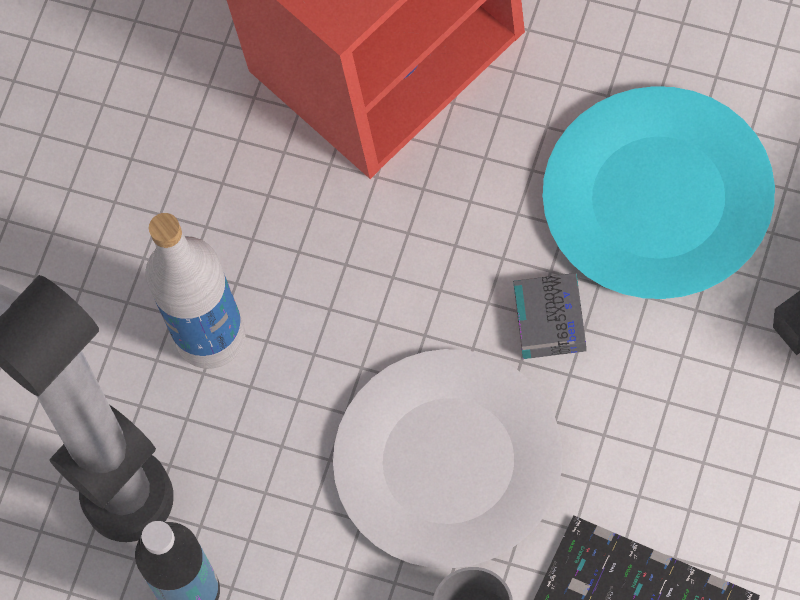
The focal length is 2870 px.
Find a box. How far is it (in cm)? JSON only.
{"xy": [549, 316], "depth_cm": 300.9}
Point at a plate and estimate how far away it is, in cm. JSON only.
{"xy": [447, 458], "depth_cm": 298.6}
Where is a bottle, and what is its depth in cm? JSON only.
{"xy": [193, 296], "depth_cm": 287.0}
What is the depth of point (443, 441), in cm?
299.3
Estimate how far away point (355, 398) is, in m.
3.007
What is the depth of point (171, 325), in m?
2.950
